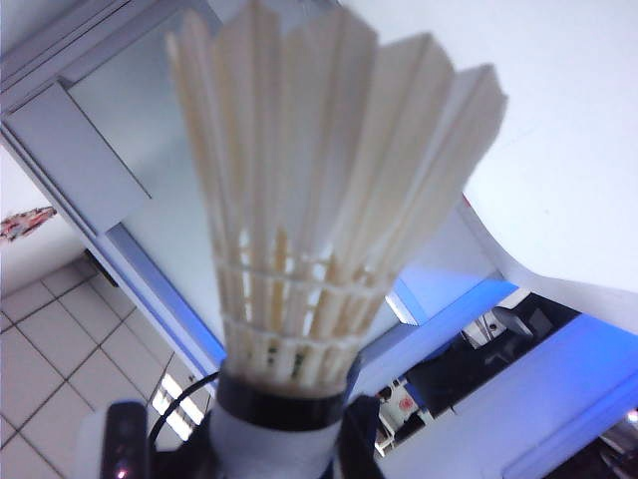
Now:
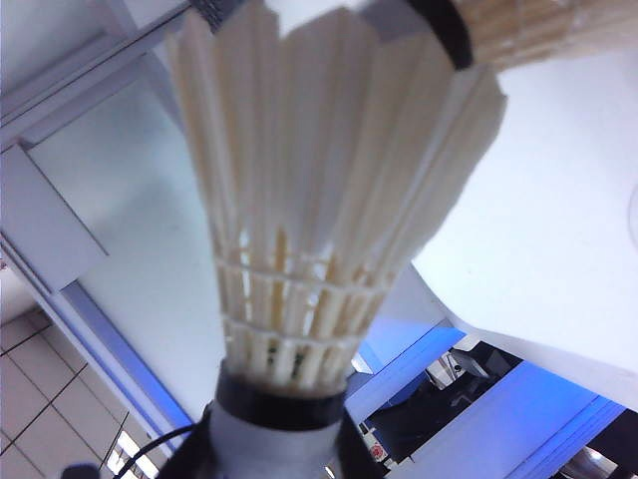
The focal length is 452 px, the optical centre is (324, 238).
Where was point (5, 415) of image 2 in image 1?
[57, 356]
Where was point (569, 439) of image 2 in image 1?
[625, 398]
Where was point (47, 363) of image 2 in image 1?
[95, 309]
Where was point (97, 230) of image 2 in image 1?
[139, 173]
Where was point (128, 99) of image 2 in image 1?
[167, 34]
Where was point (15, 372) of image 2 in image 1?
[66, 317]
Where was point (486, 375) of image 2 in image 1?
[530, 333]
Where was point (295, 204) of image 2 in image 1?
moved
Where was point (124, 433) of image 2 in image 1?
[167, 376]
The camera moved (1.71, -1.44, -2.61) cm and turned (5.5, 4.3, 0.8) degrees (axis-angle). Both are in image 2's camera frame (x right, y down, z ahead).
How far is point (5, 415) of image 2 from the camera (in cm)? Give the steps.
Match in image 1: (57, 356)
Lens distortion: small
With the camera's turn undone = (57, 356) rotated by (-5.5, -4.3, -0.8) degrees = (2, 415)
Parallax in x = 2 - 5 = -3 px, too small to triangulate
Estimated depth ≈ 265.1 cm
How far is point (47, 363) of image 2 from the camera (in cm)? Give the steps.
Match in image 1: (95, 309)
Lens distortion: small
With the camera's turn undone = (95, 309) rotated by (-5.5, -4.3, -0.8) degrees = (47, 362)
Parallax in y = 362 - 363 = -1 px, too small to triangulate
Estimated depth ≈ 310.4 cm
